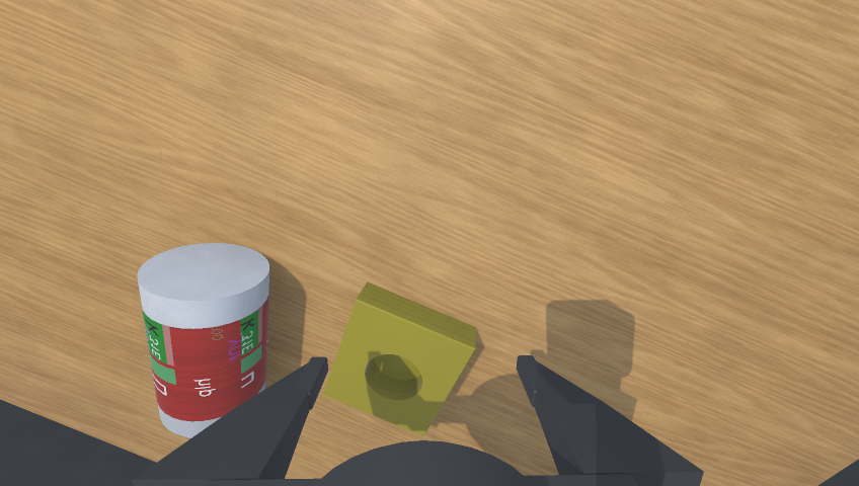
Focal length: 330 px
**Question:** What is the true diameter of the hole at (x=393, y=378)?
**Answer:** About 1.3 in.

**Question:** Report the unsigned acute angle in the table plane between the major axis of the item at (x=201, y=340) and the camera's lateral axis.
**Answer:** About 77°.

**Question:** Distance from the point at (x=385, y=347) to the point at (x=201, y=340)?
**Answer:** About 3.3 in.

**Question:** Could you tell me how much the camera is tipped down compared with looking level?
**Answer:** About 66°.

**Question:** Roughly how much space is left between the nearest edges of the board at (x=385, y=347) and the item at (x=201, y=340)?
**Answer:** About 1.4 in.

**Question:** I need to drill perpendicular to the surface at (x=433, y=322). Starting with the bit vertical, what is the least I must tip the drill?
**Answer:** About 90°.

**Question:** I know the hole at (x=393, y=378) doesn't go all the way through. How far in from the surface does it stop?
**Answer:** About 0.6 in.

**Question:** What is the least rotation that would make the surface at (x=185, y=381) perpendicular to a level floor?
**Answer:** About 76°.

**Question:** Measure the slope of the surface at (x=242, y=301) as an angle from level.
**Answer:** About 68°.

